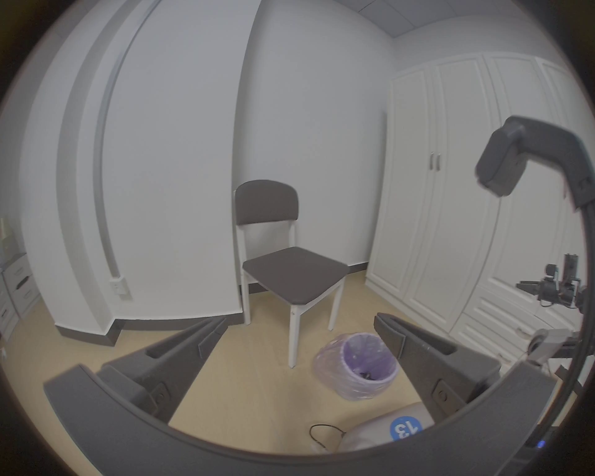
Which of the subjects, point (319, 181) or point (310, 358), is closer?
point (310, 358)

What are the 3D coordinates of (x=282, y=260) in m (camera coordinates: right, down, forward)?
(-0.064, 0.103, 0.747)

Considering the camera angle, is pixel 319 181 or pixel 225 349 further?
pixel 319 181

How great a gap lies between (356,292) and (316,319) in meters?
0.472

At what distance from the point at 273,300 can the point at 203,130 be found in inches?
42.34

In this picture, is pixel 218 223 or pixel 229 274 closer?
pixel 218 223

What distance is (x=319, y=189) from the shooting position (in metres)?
1.112

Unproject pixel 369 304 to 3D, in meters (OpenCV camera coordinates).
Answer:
(0.547, 0.493, 1.100)

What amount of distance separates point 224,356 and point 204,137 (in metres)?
0.999

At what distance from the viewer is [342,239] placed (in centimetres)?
133.9

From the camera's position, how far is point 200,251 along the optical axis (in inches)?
26.28

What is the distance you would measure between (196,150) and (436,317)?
1.558 meters

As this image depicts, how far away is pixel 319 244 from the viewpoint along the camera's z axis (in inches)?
49.50

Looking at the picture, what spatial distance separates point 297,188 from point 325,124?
515 mm

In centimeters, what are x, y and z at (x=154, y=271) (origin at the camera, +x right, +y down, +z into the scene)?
(-66.9, 15.2, 59.8)

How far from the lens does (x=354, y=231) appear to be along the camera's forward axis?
1.361 m

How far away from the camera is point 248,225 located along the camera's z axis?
993 mm

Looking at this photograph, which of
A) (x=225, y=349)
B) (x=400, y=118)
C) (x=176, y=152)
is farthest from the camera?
(x=400, y=118)

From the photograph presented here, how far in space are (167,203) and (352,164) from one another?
1230mm

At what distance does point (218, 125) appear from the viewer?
0.545m

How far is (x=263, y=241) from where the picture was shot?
107.6 cm

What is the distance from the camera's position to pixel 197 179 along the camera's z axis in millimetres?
582

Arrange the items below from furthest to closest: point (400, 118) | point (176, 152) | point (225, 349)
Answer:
point (400, 118) → point (225, 349) → point (176, 152)
